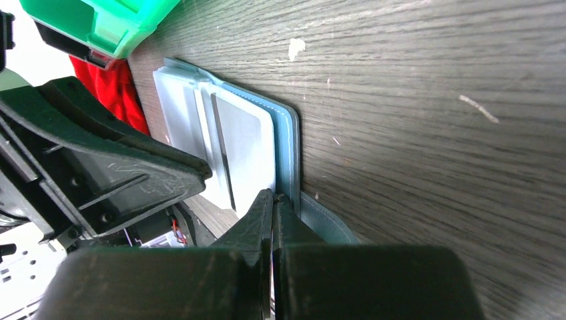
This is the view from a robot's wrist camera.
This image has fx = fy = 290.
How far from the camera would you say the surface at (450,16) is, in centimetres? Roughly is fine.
I'd say 6cm.
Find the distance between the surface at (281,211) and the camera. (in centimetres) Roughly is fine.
The camera is 11cm from the surface at (281,211).
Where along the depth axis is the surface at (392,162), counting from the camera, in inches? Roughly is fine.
3in.
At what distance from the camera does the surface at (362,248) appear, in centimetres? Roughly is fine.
Estimated at 3cm.
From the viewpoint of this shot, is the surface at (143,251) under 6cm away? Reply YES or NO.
YES
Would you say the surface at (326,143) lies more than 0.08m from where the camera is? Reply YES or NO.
YES
